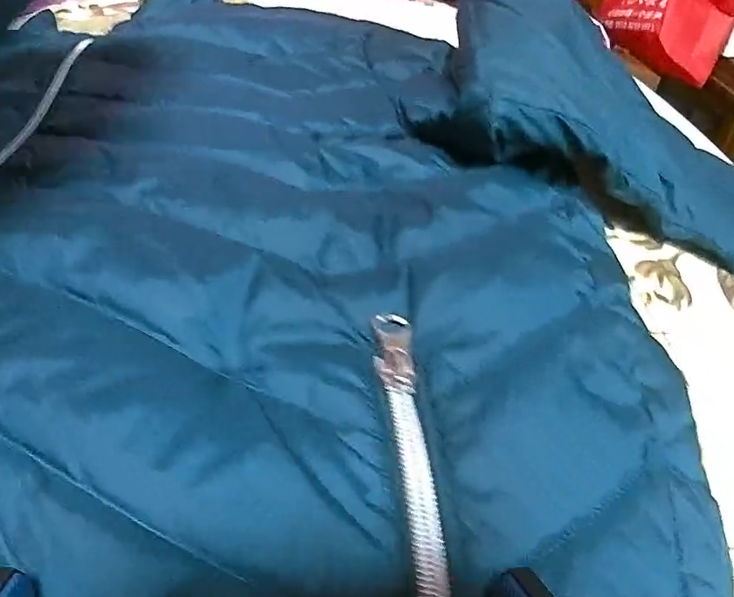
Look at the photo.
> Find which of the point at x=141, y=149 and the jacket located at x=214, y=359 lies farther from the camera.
point at x=141, y=149
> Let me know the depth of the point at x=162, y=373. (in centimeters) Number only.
13.1
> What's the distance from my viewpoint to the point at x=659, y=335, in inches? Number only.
8.7
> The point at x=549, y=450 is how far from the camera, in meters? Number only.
0.136
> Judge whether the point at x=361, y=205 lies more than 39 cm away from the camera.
No
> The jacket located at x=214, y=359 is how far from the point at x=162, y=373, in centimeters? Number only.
1.5
